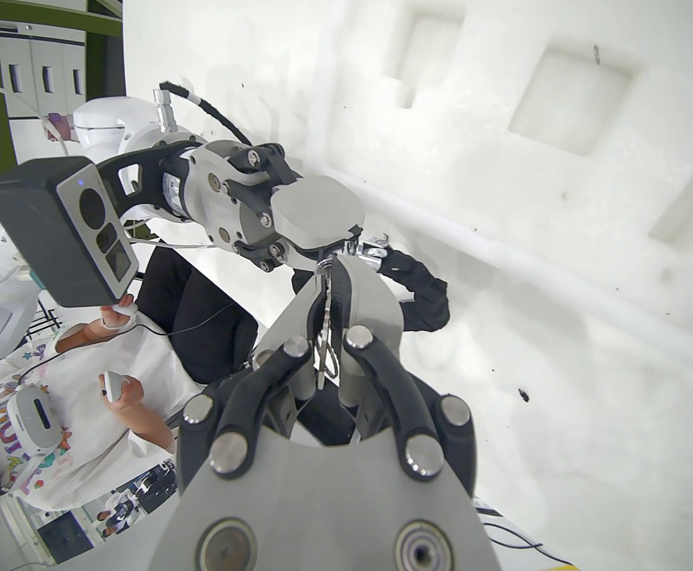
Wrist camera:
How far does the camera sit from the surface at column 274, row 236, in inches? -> approximately 6.5 inches
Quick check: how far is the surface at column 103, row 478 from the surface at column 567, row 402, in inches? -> approximately 36.5 inches
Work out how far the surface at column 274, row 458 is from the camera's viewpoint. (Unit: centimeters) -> approximately 5.6 centimeters
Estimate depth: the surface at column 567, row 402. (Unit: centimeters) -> approximately 21.5 centimeters
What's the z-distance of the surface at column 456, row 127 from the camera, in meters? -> approximately 0.160 meters
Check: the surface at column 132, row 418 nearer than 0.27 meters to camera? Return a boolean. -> false
